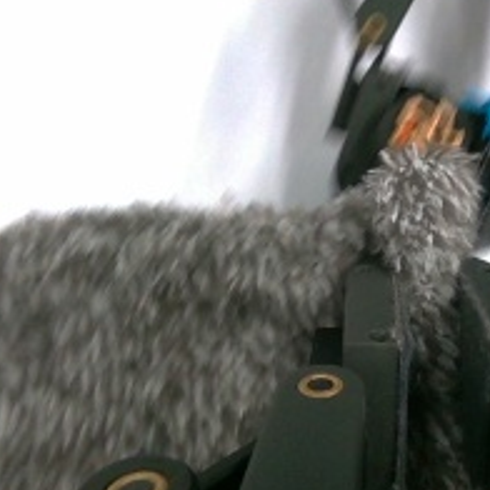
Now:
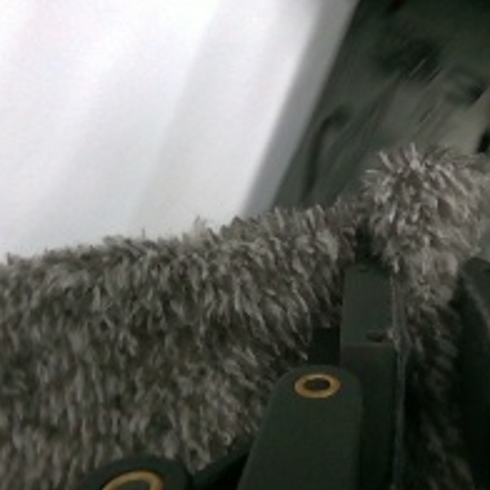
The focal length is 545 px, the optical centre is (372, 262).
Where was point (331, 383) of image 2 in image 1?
on the gripper
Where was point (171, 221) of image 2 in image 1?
hidden
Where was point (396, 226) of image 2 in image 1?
moved
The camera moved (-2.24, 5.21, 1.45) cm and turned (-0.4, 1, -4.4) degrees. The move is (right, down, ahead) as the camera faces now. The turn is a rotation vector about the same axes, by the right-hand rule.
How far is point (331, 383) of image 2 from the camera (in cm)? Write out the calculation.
In image 1: it moves with the camera, so can't triangulate
Estimated depth ≈ 6.8 cm
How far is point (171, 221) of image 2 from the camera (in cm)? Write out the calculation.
In image 1: hidden, so can't triangulate
Estimated depth ≈ 14.3 cm
